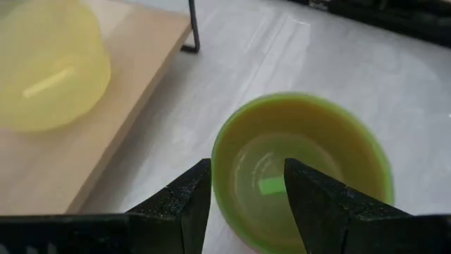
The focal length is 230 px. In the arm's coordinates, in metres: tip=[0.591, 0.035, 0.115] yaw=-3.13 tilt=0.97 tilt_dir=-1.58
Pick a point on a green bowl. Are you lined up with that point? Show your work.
Green bowl: at (289, 125)
Spot straight below the gripper: (239, 212)
Gap right in the image ≈ 0.042 m
Gap up in the image ≈ 0.065 m
Image right, in the arm's axes = (cos(yaw), sin(yaw)) = (cos(-3.13), sin(-3.13)) = (-1.000, -0.012)
Image up, in the arm's axes = (-sin(yaw), cos(yaw)) = (0.012, -1.000)
Move = gap right · image right + gap up · image up = 0.042 · (-1.000, -0.012) + 0.065 · (0.012, -1.000) = (-0.041, -0.066) m
Goal = tip + move = (0.591, 0.035) + (-0.041, -0.066) = (0.550, -0.031) m
Distance to move = √((-0.041)² + (-0.066)²) = 0.078 m
Lined up (within 0.02 m)? 0.078 ≥ 0.02, so no
